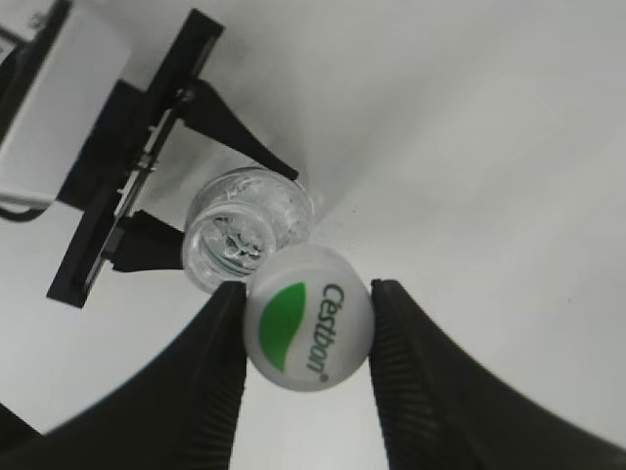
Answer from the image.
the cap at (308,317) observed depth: 11 centimetres
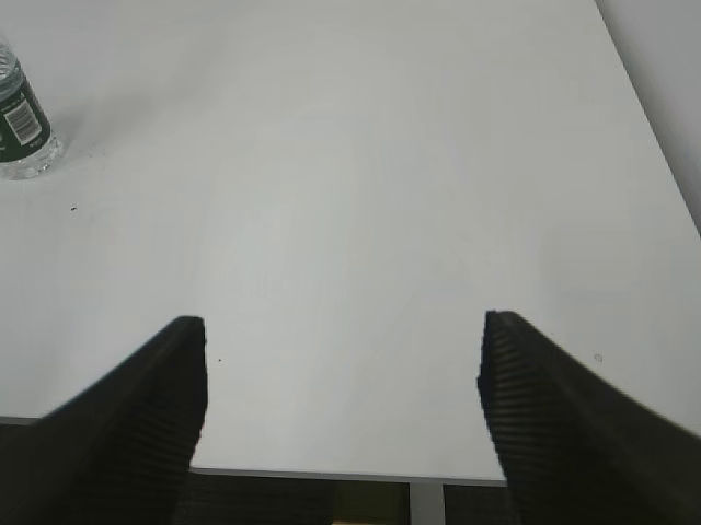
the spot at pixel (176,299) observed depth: 38 centimetres
